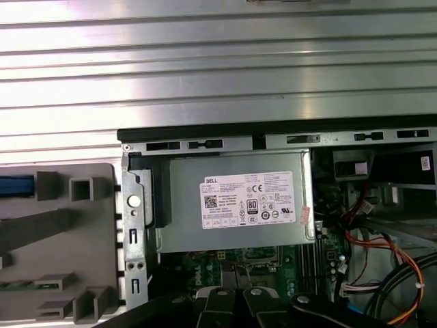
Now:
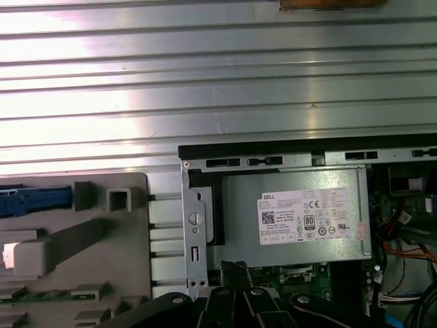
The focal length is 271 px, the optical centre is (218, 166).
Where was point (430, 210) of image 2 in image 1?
[396, 201]
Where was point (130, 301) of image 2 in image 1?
[95, 290]
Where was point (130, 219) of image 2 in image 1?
[95, 209]
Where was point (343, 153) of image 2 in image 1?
[284, 136]
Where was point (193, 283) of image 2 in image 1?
[131, 266]
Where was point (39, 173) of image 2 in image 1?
[7, 164]
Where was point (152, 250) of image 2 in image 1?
[119, 240]
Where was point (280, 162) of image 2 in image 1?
[221, 146]
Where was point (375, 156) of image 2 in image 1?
[318, 140]
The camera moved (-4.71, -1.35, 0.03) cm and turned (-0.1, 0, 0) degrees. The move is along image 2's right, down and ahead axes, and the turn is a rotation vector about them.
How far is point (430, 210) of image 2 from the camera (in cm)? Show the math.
In image 1: (396, 201)
Lens distortion: small
Corrected for the turn = (396, 201) rotated by (0.1, 0, 0) degrees = (396, 201)
Parallax in x = 396 - 430 = -34 px
Pixels from centre = 396 - 218 = 178 px
Depth = (focal length * move right - pixels from centre * move ahead) / parallax = (271 * (-4.71) - 178 * 0.03) / (-34) = (-1276.41 - 5.34) / (-34) = -1281.75 / (-34) = 37.7 cm
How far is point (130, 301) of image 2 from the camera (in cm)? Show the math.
In image 1: (95, 290)
Lens distortion: small
Corrected for the turn = (95, 290) rotated by (0.1, 0, 0) degrees = (95, 289)
Parallax in x = 95 - 130 = -35 px
Pixels from centre = 95 - 218 = -123 px
Depth = (focal length * move right - pixels from centre * move ahead) / parallax = (271 * (-4.71) - (-123) * 0.03) / (-35) = (-1276.41 - (-3.69)) / (-35) = -1272.72 / (-35) = 36.4 cm
